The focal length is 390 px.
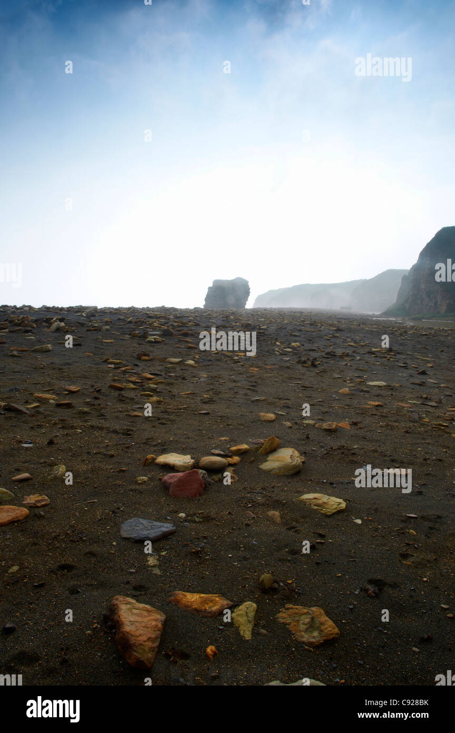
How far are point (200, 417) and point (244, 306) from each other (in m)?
64.8

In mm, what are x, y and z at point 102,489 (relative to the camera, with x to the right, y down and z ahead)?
(-1020, 1005, 3158)

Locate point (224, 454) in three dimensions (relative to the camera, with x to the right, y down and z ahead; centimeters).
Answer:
(-3, 90, 396)

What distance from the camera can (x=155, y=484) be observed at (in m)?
3.32

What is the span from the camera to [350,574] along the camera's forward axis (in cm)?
239

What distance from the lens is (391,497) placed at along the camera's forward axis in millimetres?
3357

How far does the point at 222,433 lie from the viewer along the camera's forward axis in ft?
15.0

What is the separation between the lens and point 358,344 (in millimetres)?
12516

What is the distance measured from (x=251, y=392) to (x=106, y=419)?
8.59ft

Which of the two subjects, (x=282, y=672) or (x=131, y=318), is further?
(x=131, y=318)

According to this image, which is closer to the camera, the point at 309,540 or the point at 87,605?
the point at 87,605

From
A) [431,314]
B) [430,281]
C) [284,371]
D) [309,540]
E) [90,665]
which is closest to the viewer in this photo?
[90,665]

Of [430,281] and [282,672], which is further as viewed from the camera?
[430,281]

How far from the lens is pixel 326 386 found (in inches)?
284

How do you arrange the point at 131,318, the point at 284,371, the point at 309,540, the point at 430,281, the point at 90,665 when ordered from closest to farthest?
the point at 90,665 → the point at 309,540 → the point at 284,371 → the point at 131,318 → the point at 430,281

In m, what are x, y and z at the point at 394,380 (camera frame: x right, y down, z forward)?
(3.46, 0.29, 8.03)

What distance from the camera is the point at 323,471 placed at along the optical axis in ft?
12.5

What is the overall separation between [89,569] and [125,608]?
45 centimetres

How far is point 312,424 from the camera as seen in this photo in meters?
5.08

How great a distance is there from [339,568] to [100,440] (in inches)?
106

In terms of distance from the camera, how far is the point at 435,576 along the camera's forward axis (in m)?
2.36

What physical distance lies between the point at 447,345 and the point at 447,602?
13.3m

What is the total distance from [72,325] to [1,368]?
4420mm
